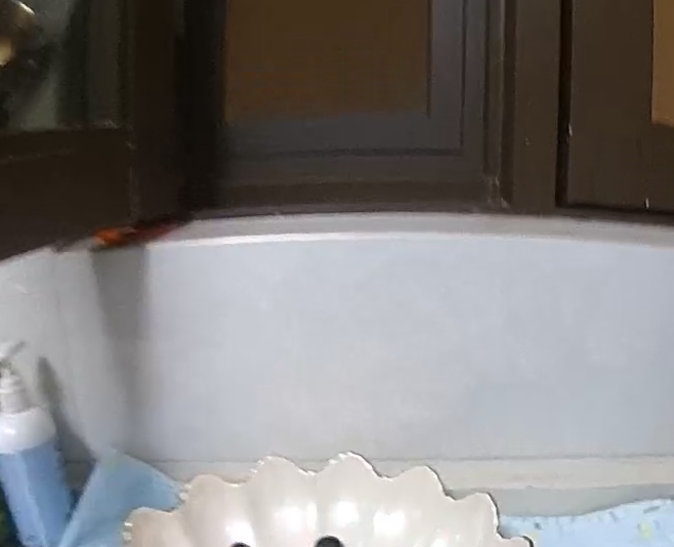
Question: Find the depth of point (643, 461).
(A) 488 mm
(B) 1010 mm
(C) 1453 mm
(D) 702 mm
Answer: A

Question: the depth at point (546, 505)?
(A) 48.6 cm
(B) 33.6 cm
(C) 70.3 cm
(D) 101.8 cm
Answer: A

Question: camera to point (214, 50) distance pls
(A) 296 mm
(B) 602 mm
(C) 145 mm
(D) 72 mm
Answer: B

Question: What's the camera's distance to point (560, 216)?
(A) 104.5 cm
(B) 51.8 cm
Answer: B

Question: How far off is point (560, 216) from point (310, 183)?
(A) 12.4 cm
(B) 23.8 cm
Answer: B

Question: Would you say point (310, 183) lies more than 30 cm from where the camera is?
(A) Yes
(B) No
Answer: A

